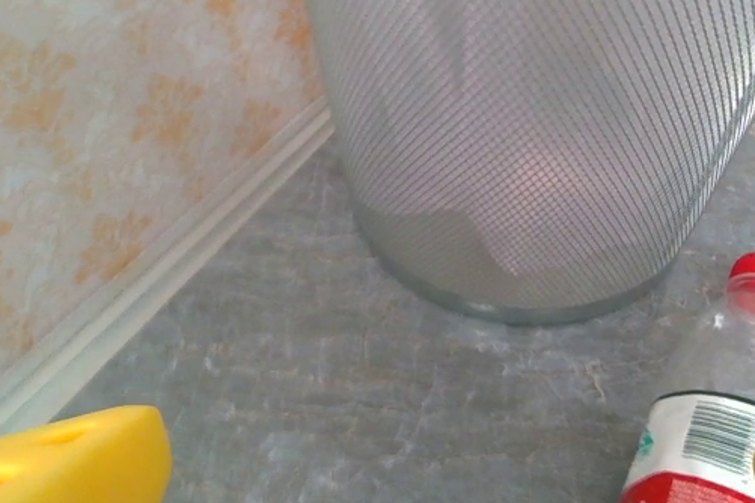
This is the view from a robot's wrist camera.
the red-capped bottle seen at 718,457 along-axis distance ahead of gripper ... 0.084 m
Tool tip up/down in camera frame to the red-capped bottle seen at 718,457 ... down
fingertip-to-red-capped bottle seen at 718,457 lateral offset ... right: 0.092 m
